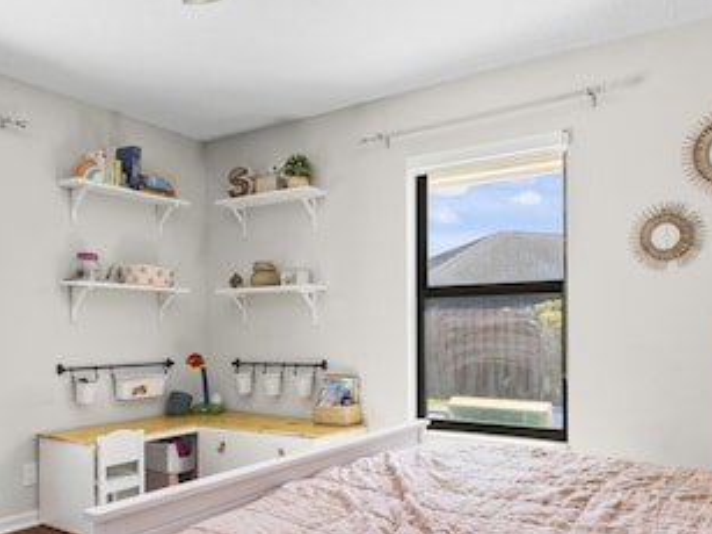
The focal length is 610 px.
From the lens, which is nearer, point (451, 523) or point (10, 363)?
point (451, 523)

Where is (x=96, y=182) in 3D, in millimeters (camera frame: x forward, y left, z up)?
(3603, 1487, 462)

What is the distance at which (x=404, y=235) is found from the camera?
355 cm

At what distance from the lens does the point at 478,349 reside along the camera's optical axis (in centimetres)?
339

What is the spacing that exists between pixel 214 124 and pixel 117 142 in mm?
618

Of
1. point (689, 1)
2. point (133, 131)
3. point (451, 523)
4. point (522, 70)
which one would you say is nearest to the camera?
point (451, 523)

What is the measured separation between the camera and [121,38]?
9.75 feet

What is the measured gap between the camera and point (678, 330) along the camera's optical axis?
2703 mm

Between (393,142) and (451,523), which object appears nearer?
(451,523)

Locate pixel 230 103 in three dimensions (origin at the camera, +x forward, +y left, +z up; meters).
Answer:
(3.77, 0.74, 0.94)

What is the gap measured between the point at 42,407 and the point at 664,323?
3300 millimetres

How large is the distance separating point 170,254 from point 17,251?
1.00m

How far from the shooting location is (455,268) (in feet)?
11.5

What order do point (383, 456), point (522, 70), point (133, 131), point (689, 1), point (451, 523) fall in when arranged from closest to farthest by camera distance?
point (451, 523), point (383, 456), point (689, 1), point (522, 70), point (133, 131)

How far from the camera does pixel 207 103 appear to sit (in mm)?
3767

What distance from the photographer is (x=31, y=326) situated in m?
3.42

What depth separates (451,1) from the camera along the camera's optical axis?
2639mm

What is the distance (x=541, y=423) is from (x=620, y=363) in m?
0.55

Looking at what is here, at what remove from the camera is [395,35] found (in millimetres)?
2938

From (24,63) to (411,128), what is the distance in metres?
2.04

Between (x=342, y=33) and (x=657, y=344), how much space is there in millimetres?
2019

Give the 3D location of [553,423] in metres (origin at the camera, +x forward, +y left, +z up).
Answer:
(3.10, -1.03, -0.83)

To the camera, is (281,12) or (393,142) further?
(393,142)
